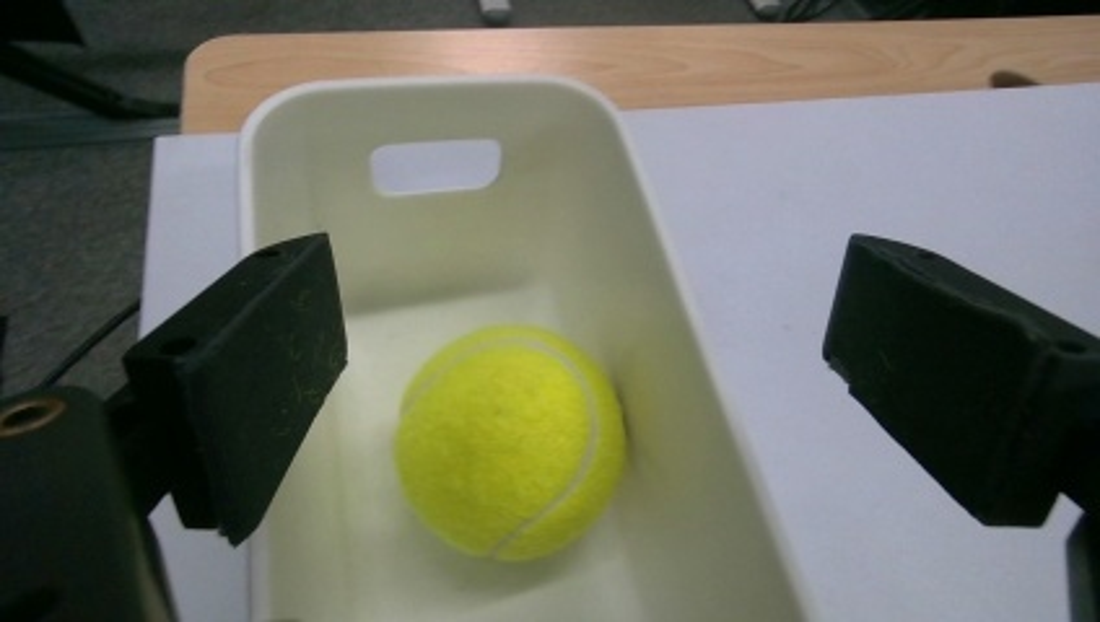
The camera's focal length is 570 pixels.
The tennis ball located at <509, 444> is approximately 6.2 cm in width.
Ranking the tennis ball located at <509, 444> and the white plastic bin located at <533, 250> by depth, the farther comes out as the white plastic bin.
